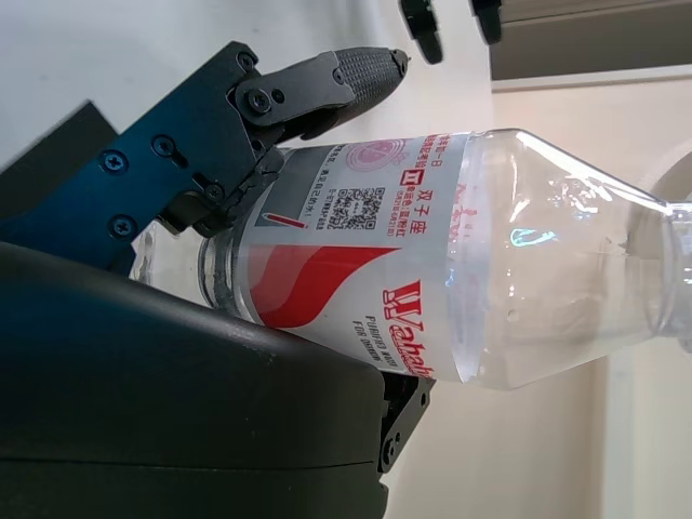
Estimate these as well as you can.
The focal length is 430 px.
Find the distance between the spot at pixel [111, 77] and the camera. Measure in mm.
173 mm
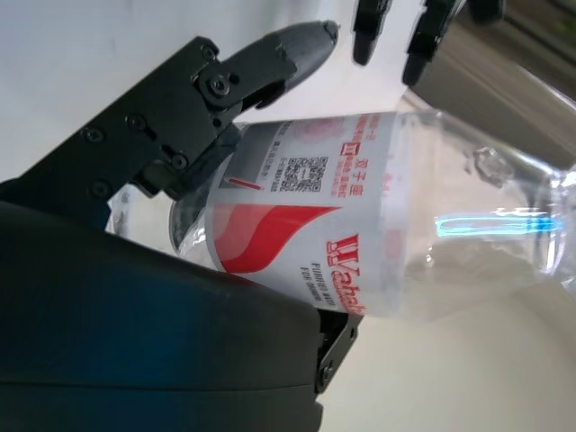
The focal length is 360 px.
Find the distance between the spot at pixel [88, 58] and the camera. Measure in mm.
189 mm
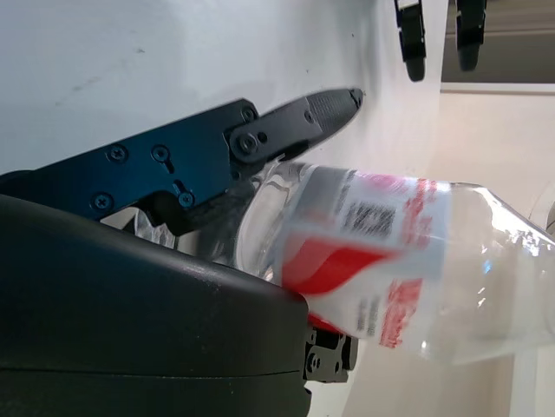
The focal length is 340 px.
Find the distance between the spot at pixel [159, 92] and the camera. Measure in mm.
138 mm
